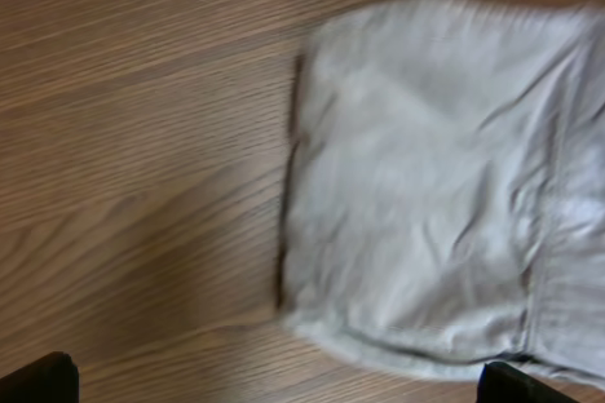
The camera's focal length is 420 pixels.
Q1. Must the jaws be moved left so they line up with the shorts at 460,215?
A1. nope

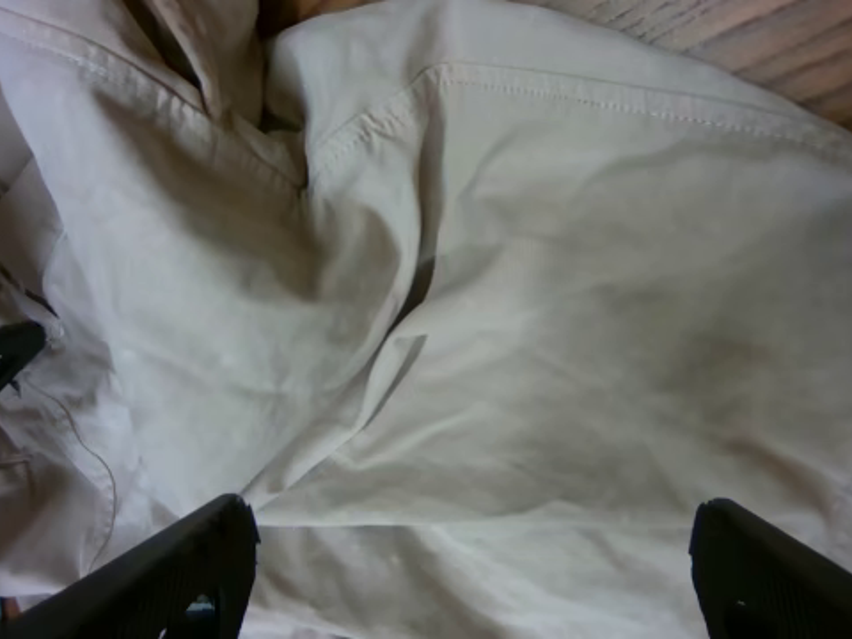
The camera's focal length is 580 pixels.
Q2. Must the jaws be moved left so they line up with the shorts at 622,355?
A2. nope

